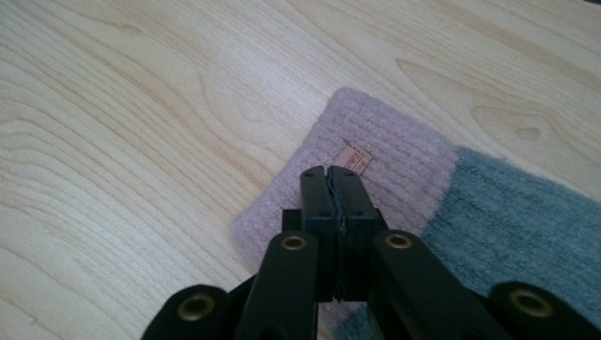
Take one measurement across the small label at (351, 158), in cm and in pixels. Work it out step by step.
Real size ≈ 1.0 cm
Endpoints: (342, 152), (364, 168)
Size in the image = √((364 − 342)² + (168 − 152)²) = 27 px
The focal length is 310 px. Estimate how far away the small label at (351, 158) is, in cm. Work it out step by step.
Distance from the camera = focal length × real size / size in the image = 310 × 1.0 / 27 = 11.5 cm
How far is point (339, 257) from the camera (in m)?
0.077
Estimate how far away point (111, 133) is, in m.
0.145
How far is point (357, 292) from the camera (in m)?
0.077
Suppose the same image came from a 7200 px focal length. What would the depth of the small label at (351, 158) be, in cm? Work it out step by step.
Distance from the camera = focal length × real size / size in the image = 7200 × 1.0 / 27 = 266.7 cm
